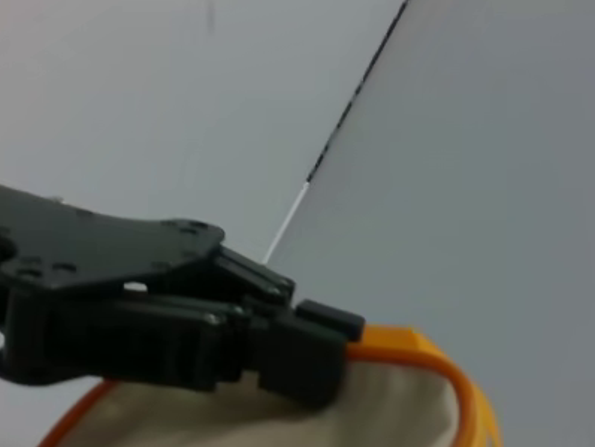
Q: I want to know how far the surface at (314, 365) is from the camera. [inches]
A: 8.5 in
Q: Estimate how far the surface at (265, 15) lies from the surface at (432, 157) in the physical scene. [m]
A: 0.207 m
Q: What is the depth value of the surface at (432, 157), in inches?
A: 30.4 in
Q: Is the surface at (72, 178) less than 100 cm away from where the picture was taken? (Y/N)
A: Y
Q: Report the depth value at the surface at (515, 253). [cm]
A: 65.9 cm
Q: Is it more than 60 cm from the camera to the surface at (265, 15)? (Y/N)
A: Y
